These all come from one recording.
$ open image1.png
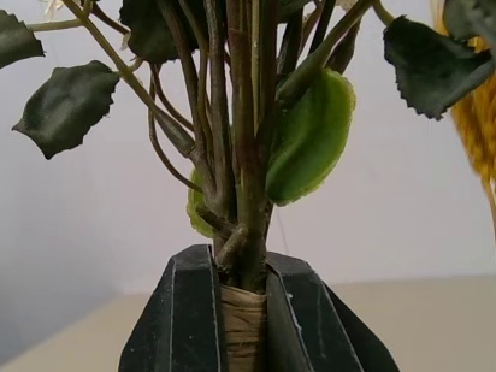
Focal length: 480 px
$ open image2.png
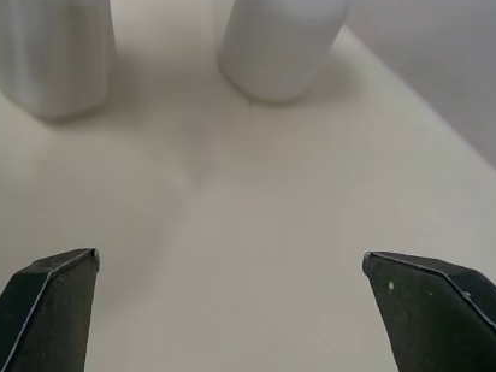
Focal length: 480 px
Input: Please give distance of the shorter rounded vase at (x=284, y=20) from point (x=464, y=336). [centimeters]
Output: 26.6cm
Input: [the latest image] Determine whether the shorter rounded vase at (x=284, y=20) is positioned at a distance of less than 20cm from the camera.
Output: No
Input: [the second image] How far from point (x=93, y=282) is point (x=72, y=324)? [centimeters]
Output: 2.0cm
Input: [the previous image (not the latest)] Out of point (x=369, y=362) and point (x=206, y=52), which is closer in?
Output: Point (x=369, y=362)
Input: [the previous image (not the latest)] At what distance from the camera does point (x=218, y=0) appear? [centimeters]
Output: 9.1cm
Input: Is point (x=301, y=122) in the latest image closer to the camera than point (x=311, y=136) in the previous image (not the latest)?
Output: No
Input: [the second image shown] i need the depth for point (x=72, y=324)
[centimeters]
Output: 7.9cm
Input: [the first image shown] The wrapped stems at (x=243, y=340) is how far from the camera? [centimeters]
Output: 8.2cm
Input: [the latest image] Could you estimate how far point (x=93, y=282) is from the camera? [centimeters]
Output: 9.9cm
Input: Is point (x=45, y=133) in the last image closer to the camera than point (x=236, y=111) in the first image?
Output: No
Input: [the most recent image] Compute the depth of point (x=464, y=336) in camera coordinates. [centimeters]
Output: 7.3cm
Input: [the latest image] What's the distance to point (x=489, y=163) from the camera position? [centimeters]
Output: 43.7cm
